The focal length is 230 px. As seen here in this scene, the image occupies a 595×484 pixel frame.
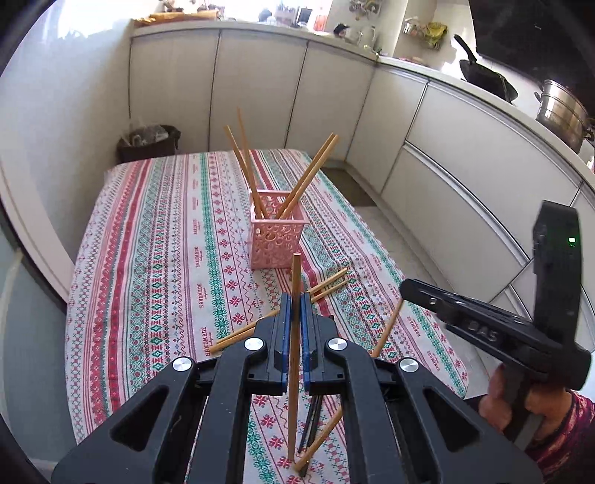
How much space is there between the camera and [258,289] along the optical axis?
33.6cm

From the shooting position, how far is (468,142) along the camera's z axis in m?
0.59

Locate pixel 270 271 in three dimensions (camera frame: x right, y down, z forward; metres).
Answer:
(-0.042, 0.044, 0.365)

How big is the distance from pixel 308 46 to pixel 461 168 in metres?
0.85

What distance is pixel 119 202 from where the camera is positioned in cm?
38.2

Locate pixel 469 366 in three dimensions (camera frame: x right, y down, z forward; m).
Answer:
(0.651, 0.464, 0.591)

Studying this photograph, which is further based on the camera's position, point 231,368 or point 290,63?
point 290,63

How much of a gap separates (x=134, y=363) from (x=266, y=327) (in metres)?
0.25

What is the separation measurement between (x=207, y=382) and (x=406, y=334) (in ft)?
1.13

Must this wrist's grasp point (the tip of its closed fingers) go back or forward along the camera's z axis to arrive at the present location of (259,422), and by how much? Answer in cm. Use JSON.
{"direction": "forward", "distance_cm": 7.0}

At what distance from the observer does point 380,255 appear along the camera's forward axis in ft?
1.43

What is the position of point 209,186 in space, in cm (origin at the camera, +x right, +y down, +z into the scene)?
(-20.0, -12.9, 48.2)

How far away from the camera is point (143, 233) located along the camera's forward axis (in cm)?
34.9

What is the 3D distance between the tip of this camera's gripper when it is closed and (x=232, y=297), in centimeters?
21.2

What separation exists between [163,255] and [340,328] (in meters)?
0.30

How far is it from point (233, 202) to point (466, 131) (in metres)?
0.82

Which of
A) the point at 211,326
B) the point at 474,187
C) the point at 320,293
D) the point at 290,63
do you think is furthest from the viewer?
the point at 290,63

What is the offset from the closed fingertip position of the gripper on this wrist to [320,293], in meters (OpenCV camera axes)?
(0.036, 0.043, 0.223)

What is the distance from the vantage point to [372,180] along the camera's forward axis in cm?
115.4

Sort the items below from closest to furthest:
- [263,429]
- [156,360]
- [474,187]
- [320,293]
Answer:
[263,429] → [156,360] → [320,293] → [474,187]

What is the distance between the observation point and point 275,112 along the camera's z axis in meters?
1.00

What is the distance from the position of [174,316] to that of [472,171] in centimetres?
93.3

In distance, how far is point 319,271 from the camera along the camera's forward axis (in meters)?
0.38

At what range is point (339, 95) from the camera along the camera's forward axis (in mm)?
1010

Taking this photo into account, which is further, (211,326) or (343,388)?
(211,326)

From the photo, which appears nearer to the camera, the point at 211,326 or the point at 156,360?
the point at 156,360

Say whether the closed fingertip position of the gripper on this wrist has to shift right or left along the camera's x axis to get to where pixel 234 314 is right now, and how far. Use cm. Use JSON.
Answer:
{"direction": "left", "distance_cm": 8.6}
